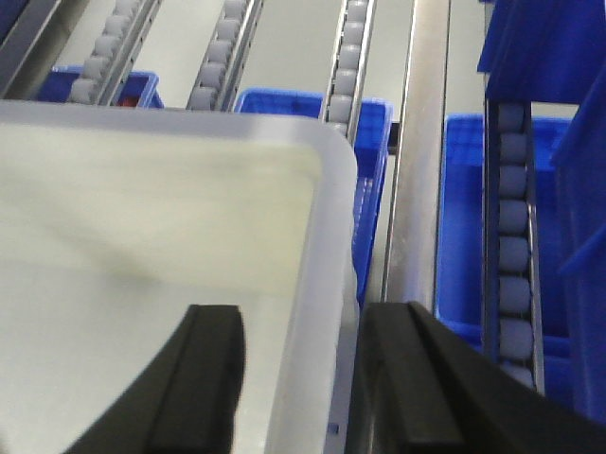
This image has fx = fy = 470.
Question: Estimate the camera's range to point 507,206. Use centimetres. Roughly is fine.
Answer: Maybe 42 centimetres.

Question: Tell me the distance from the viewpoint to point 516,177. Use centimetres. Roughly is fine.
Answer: Around 43 centimetres.

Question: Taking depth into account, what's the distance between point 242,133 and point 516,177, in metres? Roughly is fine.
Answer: Around 0.32 metres, point to point.

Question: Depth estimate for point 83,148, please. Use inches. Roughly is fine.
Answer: Around 9 inches.

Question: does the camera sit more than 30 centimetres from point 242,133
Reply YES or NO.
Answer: NO

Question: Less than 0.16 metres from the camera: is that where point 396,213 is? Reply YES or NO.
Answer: NO

